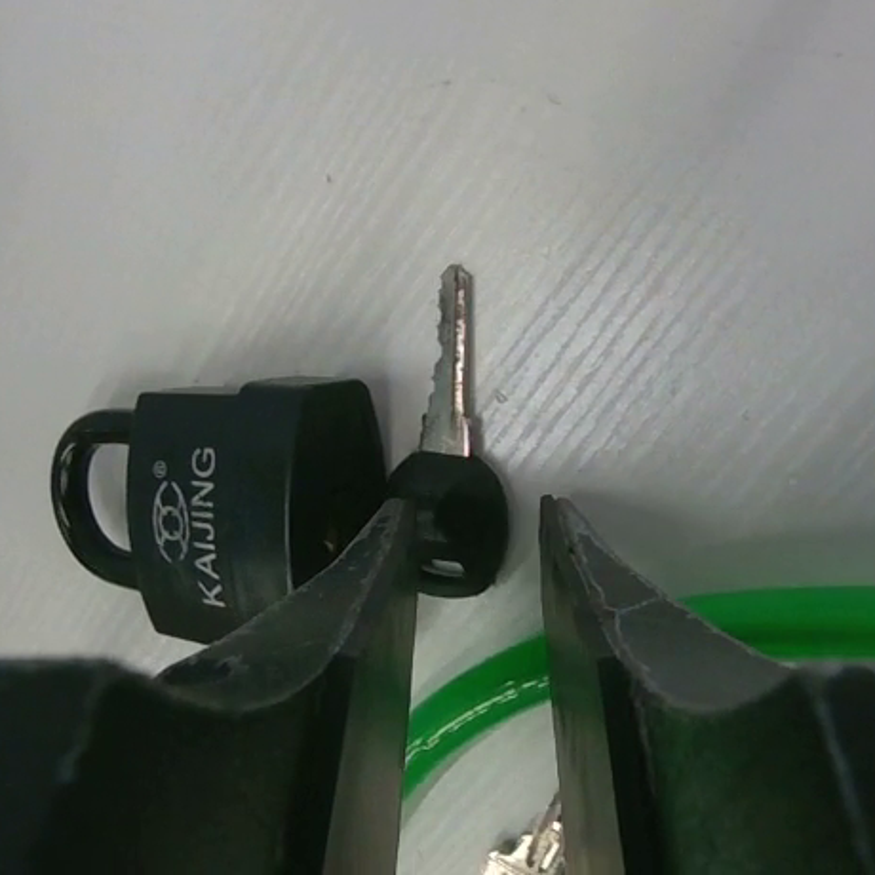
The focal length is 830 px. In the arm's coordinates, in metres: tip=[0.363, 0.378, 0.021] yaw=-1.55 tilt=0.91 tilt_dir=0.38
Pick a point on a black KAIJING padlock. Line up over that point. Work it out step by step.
Black KAIJING padlock: at (231, 506)
Where the gripper would land: (488, 510)
Error right in the picture ~ -0.043 m
Error up in the picture ~ 0.001 m
Picture right, in the arm's axes = (cos(yaw), sin(yaw)) = (cos(-1.55), sin(-1.55)) = (0.021, -1.000)
Picture up, in the arm's axes = (-sin(yaw), cos(yaw)) = (1.000, 0.021)
Move = error right * picture right + error up * picture up = -0.043 * (0.021, -1.000) + 0.001 * (1.000, 0.021) = (0.000, 0.043) m
New position = tip + move = (0.363, 0.378) + (0.000, 0.043) = (0.363, 0.421) m
Length of the move = sqrt(0.000**2 + 0.043**2) = 0.043 m
Already lined up (within 0.02 m)? 0.043 >= 0.02, so no
